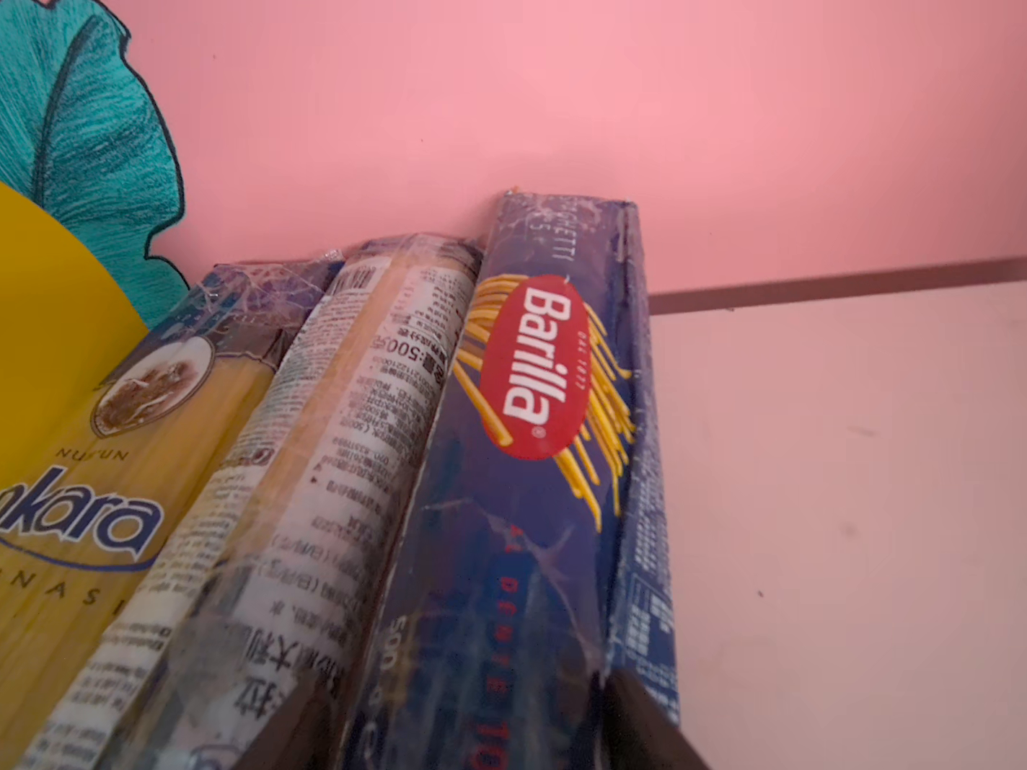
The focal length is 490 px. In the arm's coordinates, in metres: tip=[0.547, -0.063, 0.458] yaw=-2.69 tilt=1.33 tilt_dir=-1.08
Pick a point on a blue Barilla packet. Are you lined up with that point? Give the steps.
Blue Barilla packet: at (527, 581)
Going straight down, the gripper lands at: (464, 693)
Error right in the image ≈ 0.014 m
Error up in the image ≈ 0.014 m
Image right, in the arm's axes = (cos(yaw), sin(yaw)) = (cos(-2.69), sin(-2.69)) = (-0.900, -0.436)
Image up, in the arm's axes = (-sin(yaw), cos(yaw)) = (0.436, -0.900)
Move = error right × image right + error up × image up = 0.014 × (-0.900, -0.436) + 0.014 × (0.436, -0.900) = (-0.006, -0.019) m
Goal = tip + move = (0.547, -0.063) + (-0.006, -0.019) = (0.541, -0.082) m
Length of the move = √((-0.006)² + (-0.019)²) = 0.01992 m
Lined up (within 0.02 m)? 0.01992 < 0.02, so yes
